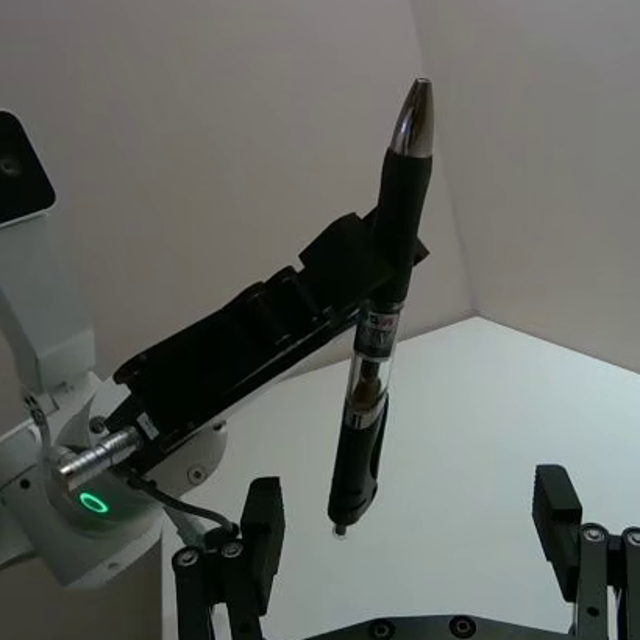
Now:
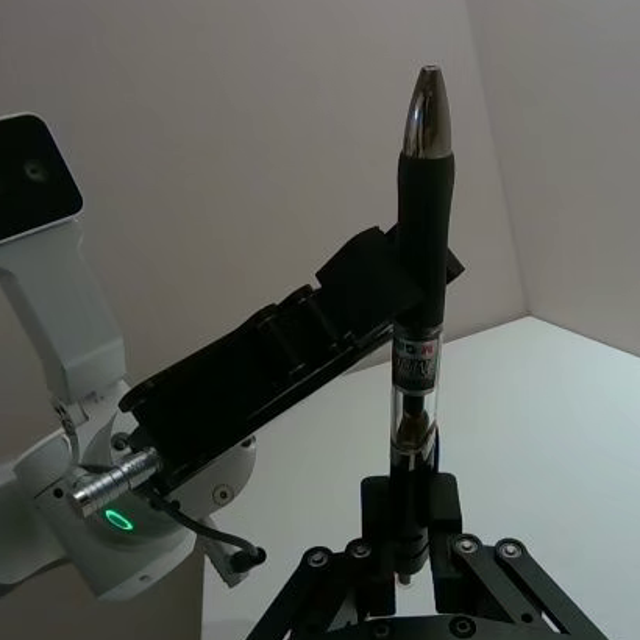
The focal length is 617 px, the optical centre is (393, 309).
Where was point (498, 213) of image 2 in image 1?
[446, 216]
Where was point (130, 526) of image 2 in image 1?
[104, 509]
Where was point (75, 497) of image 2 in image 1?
[61, 472]
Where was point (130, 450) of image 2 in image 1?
[108, 432]
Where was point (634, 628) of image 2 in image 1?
hidden
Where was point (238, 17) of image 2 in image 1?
[189, 20]
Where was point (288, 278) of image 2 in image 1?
[239, 280]
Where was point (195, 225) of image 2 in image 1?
[146, 226]
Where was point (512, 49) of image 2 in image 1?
[458, 58]
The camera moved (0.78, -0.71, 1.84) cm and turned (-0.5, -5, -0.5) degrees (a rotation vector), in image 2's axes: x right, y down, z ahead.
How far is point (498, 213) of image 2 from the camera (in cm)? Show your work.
In image 1: (446, 216)
Lens distortion: small
Corrected for the turn = (446, 216) rotated by (0.5, 5, 0.5) degrees = (502, 210)
Disparity in x = 502 - 498 = 4 px, too small to triangulate
Estimated depth ≈ 84.7 cm
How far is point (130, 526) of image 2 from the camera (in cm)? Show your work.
In image 1: (104, 509)
Lens distortion: small
Corrected for the turn = (104, 509) rotated by (0.5, 5, 0.5) degrees = (166, 494)
Disparity in x = 166 - 130 = 36 px
Pixels from centre = 166 - 393 = -227 px
Depth = (focal length × move right - pixels from centre × move ahead) / disparity = (617 × 0.78 - (-227) × 1.84) / 36 = (481.26 - (-417.68)) / 36 = 898.94 / 36 = 25.0 cm
